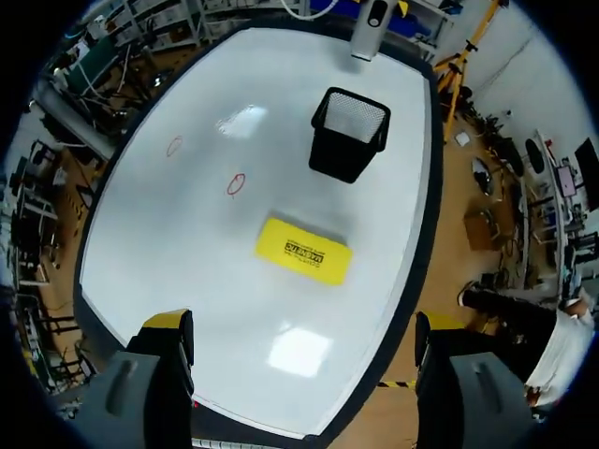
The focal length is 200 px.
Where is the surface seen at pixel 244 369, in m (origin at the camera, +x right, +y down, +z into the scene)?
(-0.084, 0.200, 0.218)

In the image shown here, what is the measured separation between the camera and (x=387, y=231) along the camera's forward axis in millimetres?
262

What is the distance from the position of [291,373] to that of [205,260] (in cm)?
19.8

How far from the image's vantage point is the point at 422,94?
0.33 metres

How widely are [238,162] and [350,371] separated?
348 mm

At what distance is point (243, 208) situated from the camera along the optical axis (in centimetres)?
25.8

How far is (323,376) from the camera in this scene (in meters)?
0.22

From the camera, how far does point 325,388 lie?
217mm

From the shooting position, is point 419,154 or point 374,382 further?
point 419,154

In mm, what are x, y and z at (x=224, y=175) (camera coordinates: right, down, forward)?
(-117, -78, 265)

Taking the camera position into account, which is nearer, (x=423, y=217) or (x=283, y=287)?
(x=283, y=287)

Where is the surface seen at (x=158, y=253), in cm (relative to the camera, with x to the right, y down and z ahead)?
(-22.1, 3.8, 23.9)

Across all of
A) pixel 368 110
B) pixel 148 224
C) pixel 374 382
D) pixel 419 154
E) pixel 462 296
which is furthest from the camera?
pixel 462 296

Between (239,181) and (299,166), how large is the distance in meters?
0.09

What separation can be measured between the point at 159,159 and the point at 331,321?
383mm

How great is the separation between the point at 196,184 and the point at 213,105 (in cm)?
16.8

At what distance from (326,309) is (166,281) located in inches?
9.23

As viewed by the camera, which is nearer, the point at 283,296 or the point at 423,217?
the point at 283,296

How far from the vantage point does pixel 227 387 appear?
209 millimetres

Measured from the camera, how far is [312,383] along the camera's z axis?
219 mm

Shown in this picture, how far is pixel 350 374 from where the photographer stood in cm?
22.3

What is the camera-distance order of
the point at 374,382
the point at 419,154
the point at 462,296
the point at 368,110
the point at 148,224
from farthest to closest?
1. the point at 462,296
2. the point at 419,154
3. the point at 148,224
4. the point at 374,382
5. the point at 368,110

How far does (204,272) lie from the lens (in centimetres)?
24.0
